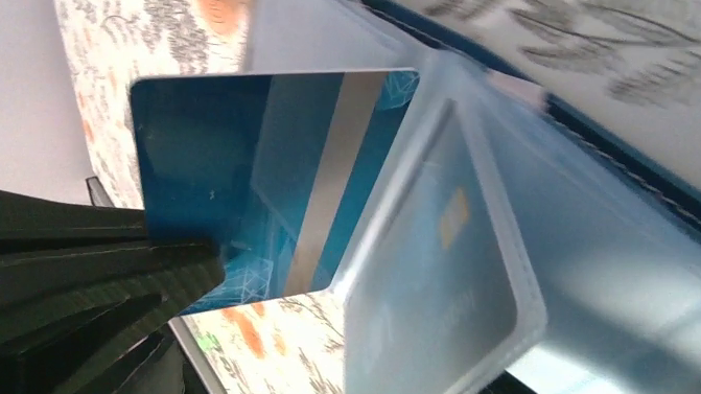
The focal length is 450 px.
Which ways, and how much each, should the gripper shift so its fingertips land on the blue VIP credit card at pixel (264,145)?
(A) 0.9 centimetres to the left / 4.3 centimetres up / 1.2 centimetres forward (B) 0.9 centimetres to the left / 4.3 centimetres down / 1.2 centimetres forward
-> A
